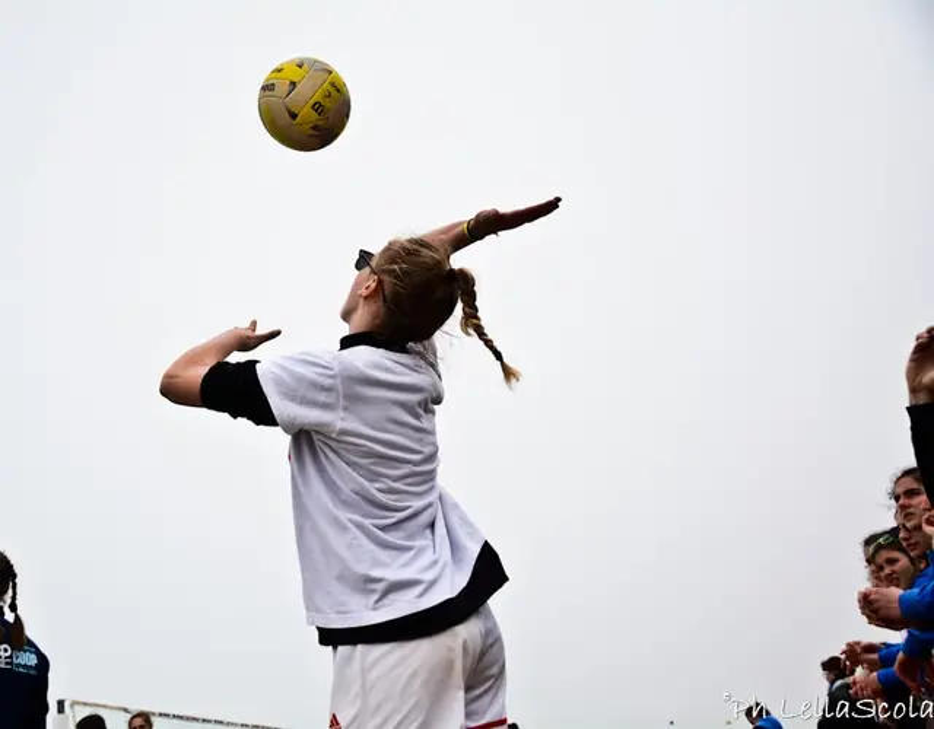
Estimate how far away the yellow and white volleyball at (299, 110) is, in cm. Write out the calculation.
Opposite edges: (304, 57), (304, 152)
Physical size ≈ 30.3 cm
Apparent size = 152 - 57 = 95 px
Focal length ≈ 1240 px
Depth = focal length * physical size / apparent size = 1240 * 30.3 / 95 = 395.5 cm
